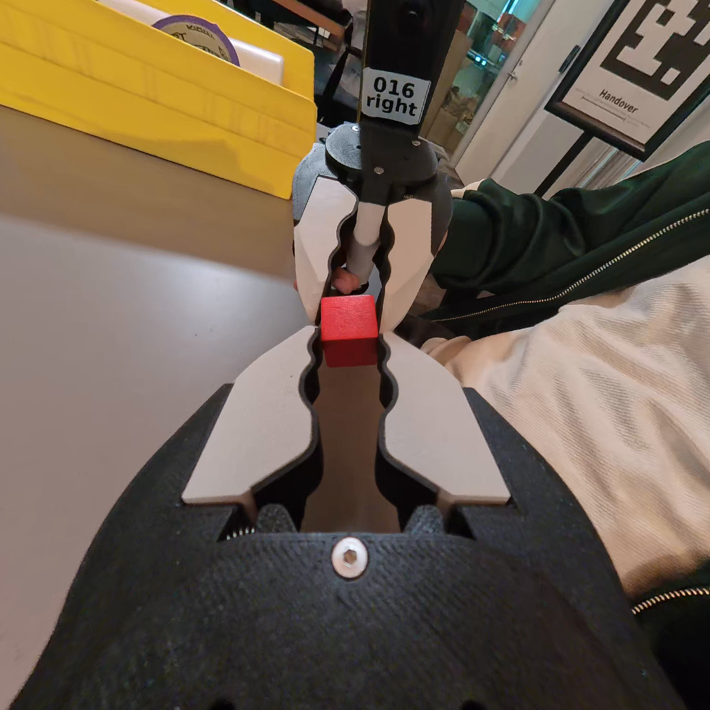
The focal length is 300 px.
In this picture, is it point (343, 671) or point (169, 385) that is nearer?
point (343, 671)

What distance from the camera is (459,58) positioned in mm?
3164

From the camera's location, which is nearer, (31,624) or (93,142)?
(31,624)

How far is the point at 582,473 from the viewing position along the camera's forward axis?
20.8 centimetres

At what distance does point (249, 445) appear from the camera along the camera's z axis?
0.074m

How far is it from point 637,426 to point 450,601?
24.5 cm

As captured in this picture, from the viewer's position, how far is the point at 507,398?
24.7 cm

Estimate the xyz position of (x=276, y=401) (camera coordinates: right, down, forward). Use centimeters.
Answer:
(-2.3, 1.4, 8.8)

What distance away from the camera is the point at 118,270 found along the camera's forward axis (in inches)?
8.35

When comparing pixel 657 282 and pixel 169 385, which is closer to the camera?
pixel 169 385

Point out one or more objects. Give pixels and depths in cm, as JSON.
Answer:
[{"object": "grey table", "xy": [115, 345], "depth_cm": 18.1}]

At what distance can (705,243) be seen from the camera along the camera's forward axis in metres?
0.249

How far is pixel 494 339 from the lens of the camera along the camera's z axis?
1.004 ft

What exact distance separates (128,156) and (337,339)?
1.067 ft

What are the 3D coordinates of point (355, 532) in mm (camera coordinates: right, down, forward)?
(1, 101, 170)

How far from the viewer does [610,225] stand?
31.7cm

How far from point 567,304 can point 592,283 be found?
1.18 inches

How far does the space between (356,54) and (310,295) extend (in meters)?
1.941
